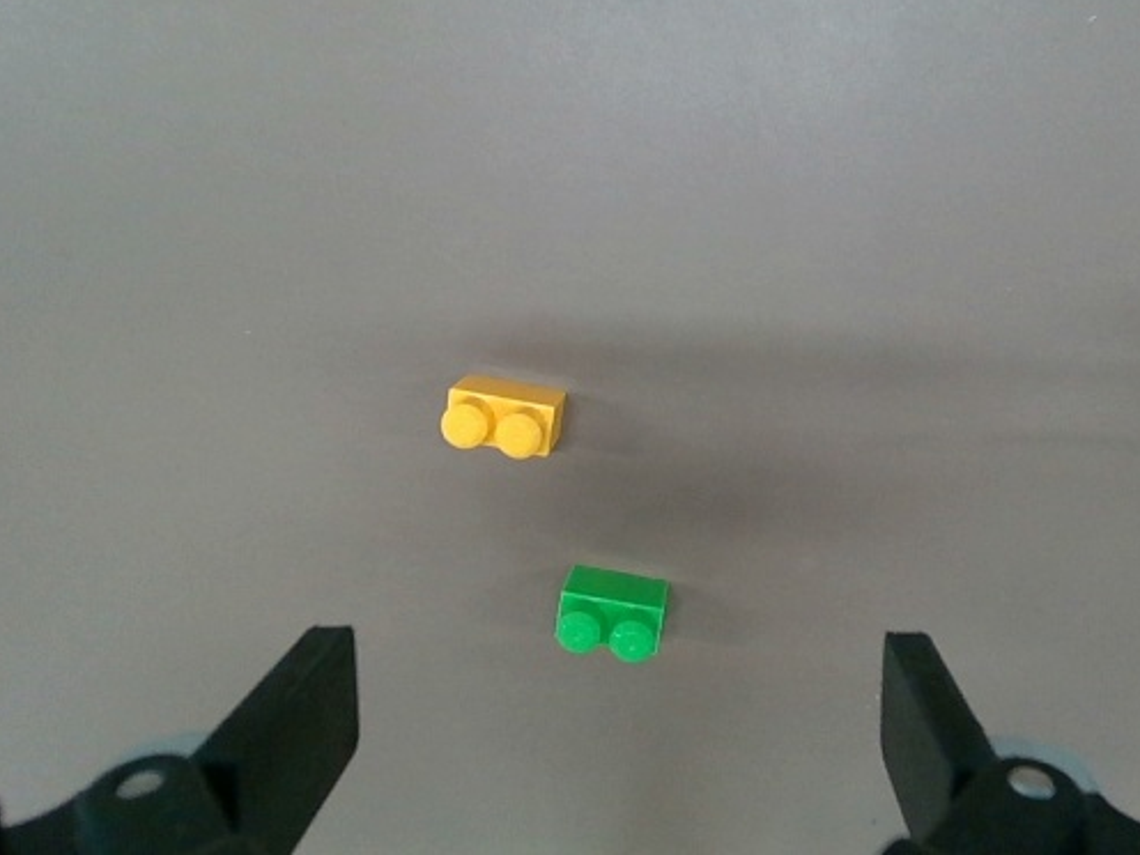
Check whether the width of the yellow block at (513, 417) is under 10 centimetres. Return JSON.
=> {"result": true}
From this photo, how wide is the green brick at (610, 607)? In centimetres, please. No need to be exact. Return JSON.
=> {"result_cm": 6}
